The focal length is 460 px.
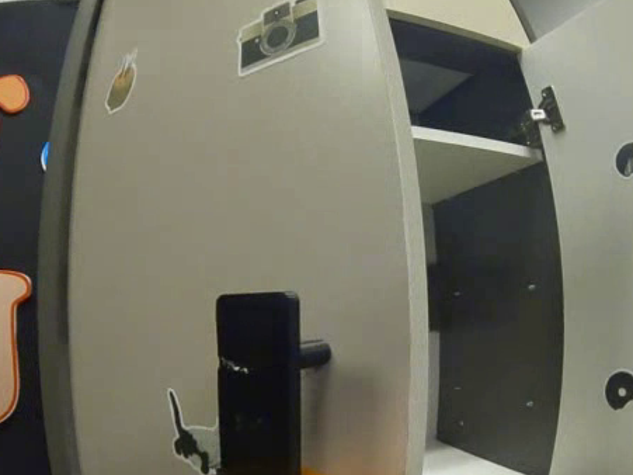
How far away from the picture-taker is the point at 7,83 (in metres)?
0.634

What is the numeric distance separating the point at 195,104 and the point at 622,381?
1.402 ft

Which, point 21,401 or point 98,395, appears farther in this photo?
point 21,401

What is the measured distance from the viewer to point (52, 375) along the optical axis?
22.3 centimetres

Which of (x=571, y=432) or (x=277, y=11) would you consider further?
(x=571, y=432)

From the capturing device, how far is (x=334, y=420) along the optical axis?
140mm

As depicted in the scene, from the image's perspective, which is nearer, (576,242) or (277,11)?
(277,11)

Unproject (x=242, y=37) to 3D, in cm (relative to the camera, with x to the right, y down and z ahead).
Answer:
(-3.1, -10.7, 18.9)

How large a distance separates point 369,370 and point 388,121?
0.092 metres

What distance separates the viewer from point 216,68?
19.5 centimetres

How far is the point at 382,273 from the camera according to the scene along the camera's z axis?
0.139 meters

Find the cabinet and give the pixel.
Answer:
[461, 167]

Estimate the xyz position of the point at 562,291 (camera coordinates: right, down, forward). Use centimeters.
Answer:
(26.6, 5.9, 42.8)

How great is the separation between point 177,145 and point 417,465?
0.182 m

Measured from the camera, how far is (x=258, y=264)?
16.8cm

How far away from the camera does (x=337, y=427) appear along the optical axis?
13.9cm

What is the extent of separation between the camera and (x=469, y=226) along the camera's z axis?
576 millimetres

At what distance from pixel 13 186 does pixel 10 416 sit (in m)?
0.443
